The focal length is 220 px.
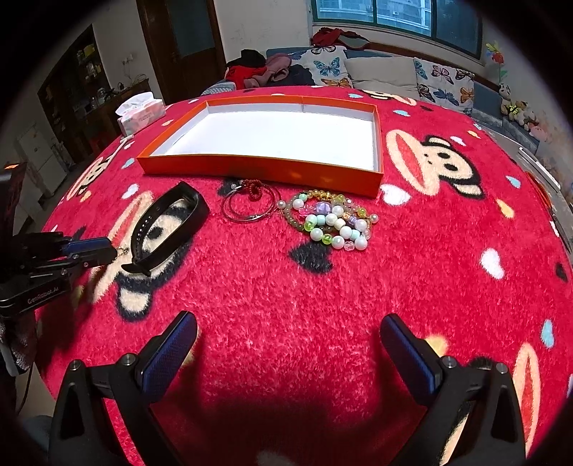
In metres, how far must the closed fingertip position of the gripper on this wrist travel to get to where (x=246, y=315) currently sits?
0.028

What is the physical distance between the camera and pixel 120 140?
39.3 centimetres

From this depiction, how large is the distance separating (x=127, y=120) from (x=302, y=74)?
50.64 inches

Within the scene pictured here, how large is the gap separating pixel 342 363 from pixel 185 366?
0.320ft

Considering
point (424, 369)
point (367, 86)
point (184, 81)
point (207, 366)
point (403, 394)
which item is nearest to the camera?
point (424, 369)

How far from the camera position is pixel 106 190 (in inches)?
10.10

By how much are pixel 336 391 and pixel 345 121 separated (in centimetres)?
32.7

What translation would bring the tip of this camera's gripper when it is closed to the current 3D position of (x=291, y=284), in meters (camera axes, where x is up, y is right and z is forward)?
(0.013, 0.002, 0.015)

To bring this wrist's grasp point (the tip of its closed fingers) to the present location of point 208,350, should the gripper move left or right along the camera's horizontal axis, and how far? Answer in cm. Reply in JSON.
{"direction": "left", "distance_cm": 5.0}

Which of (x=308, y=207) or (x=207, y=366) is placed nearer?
(x=207, y=366)

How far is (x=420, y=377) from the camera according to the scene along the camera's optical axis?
2.42 inches

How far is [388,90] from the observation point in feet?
3.955

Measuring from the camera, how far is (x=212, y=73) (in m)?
1.665

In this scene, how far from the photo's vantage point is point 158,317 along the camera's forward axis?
136 mm

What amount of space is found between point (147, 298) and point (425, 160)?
330mm

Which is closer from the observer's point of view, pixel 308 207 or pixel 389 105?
pixel 308 207

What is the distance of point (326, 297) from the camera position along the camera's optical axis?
0.446 feet

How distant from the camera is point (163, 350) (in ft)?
0.243

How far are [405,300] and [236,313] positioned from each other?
0.363 ft

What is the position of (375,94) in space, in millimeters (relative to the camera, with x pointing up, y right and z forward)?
(339, 196, 372)

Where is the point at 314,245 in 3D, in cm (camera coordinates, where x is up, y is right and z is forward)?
(0.2, 2.1, 16.4)

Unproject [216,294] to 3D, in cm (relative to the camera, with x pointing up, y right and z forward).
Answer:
(-3.2, -4.8, 14.4)

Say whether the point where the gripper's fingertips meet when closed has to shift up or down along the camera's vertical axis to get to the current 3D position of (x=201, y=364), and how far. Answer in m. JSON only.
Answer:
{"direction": "down", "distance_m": 0.036}

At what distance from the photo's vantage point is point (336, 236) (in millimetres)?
160

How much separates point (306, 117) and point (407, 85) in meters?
1.649

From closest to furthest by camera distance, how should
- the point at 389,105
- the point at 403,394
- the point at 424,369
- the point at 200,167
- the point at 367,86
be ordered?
1. the point at 424,369
2. the point at 403,394
3. the point at 200,167
4. the point at 389,105
5. the point at 367,86

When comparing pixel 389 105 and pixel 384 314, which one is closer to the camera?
pixel 384 314
